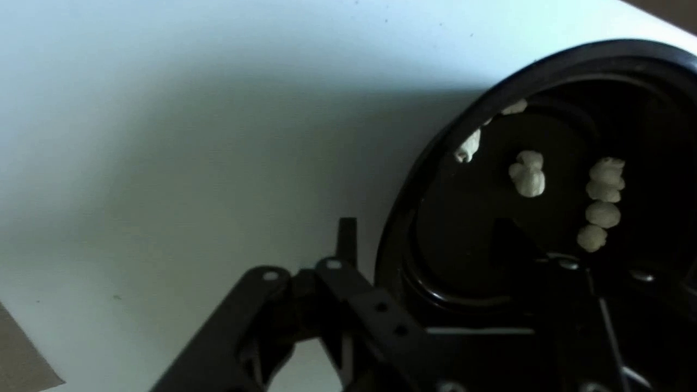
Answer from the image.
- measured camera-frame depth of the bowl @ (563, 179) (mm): 218
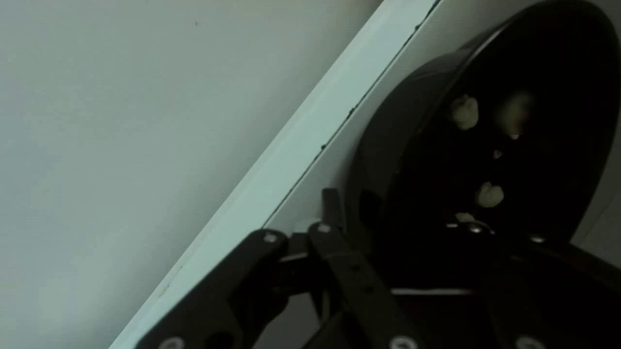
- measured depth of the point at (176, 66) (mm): 174
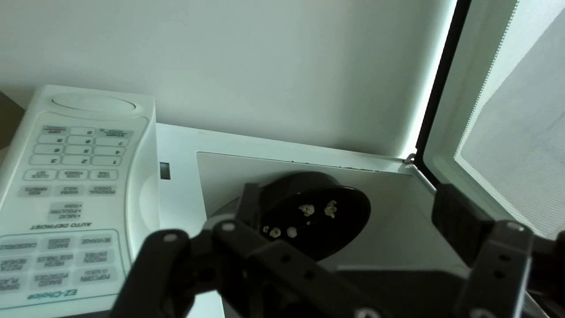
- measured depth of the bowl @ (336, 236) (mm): 475
